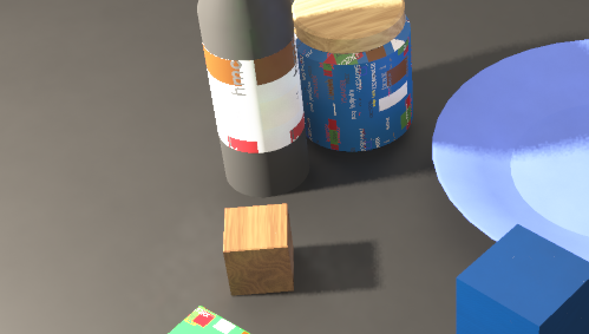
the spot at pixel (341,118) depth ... 803 mm
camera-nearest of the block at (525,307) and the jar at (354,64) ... the block
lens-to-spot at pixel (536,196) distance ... 769 mm
